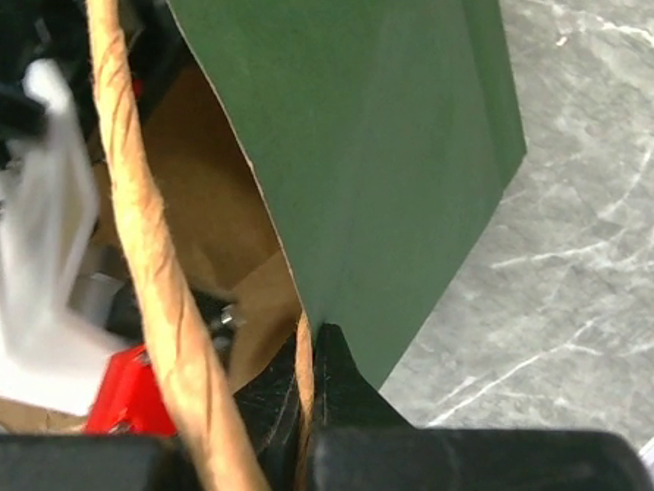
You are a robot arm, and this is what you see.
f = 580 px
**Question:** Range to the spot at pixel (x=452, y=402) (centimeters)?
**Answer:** 42.7 cm.

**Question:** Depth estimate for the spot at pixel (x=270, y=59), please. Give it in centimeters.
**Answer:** 11.4 cm.

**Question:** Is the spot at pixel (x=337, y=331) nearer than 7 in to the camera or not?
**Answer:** Yes.

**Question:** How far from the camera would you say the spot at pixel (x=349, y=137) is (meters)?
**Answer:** 0.140 m.

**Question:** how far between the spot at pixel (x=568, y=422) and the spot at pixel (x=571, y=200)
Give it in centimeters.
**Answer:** 17.1 cm.

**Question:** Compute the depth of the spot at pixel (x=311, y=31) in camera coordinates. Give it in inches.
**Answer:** 4.9 in.

